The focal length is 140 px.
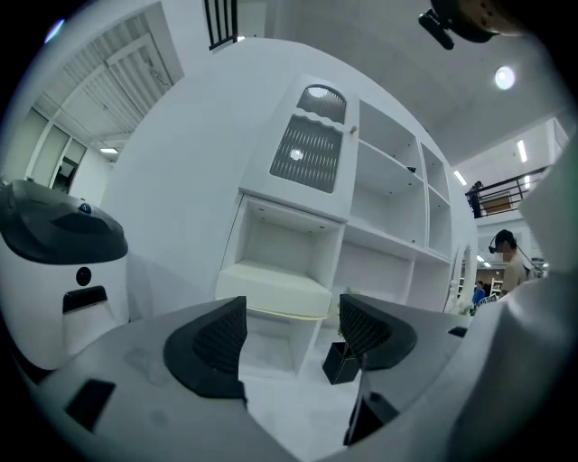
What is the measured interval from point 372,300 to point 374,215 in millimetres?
713

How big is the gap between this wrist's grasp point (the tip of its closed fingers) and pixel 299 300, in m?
0.168

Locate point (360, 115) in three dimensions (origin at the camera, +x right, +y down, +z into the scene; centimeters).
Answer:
(35.3, -58.2, 52.8)

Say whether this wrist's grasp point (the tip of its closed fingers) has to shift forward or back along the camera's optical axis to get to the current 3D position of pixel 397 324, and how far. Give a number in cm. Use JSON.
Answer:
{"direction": "back", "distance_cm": 7.1}

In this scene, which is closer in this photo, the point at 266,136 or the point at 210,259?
the point at 266,136

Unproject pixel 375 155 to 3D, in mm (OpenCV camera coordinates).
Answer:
(322, -287, 437)

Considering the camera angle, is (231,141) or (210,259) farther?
(231,141)

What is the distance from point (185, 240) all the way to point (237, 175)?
371 millimetres

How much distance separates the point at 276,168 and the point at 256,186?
0.073m

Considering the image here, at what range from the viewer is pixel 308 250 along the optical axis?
1.817ft

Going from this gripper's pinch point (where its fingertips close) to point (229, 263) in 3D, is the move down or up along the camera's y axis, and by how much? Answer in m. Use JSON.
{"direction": "down", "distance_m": 0.029}

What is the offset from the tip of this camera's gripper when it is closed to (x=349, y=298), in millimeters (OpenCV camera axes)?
(29, -10, -32)

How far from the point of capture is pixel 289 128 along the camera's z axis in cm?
35.5

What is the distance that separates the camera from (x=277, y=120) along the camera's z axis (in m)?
0.349

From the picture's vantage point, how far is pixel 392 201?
63.4 centimetres

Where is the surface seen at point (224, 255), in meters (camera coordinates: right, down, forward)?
(-0.157, 0.061, 0.299)

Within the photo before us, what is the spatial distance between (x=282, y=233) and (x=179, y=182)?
559mm

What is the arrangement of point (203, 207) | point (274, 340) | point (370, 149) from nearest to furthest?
point (370, 149) → point (274, 340) → point (203, 207)

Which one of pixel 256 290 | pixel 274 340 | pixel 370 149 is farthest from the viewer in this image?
pixel 274 340

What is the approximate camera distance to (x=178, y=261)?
494 millimetres

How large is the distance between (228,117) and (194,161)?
0.326 m

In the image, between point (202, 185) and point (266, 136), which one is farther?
point (202, 185)

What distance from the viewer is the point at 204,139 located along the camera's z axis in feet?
1.867

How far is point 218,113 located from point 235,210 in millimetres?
759

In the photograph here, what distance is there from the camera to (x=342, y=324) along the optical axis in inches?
3.13

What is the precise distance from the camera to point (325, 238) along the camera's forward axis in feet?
1.403

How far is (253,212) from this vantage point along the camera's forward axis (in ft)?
1.377
